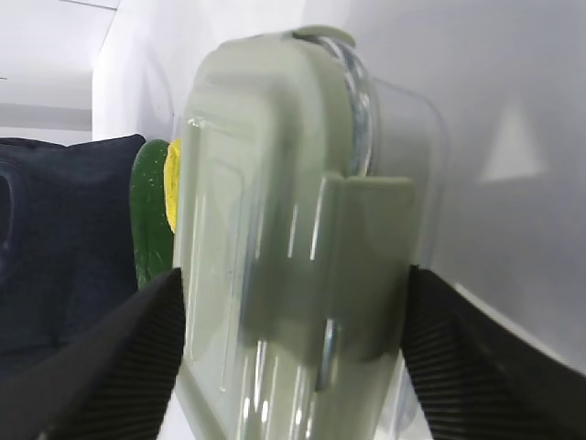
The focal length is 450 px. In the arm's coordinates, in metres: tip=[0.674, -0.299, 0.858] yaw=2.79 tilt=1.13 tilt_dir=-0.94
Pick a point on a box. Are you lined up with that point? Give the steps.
Box: pixel (276, 257)
Spot straight below the gripper: (290, 297)
Gap right in the image ≈ 0.010 m (as if seen from straight overhead; perspective puts the point's pixel left of the landing spot)
Gap up in the image ≈ 0.011 m
Image right, in the arm's axes = (cos(yaw), sin(yaw)) = (cos(2.79), sin(2.79)) = (-0.939, 0.344)
Image up, in the arm's axes = (-sin(yaw), cos(yaw)) = (-0.344, -0.939)
Move = gap right × image right + gap up × image up = 0.010 × (-0.939, 0.344) + 0.011 × (-0.344, -0.939) = (-0.013, -0.007) m
Target = tip + move = (0.674, -0.299) + (-0.013, -0.007) = (0.661, -0.306) m
Length of the move = √((-0.013)² + (-0.007)²) = 0.015 m
Lined up (within 0.02 m)? 0.015 < 0.02, so yes
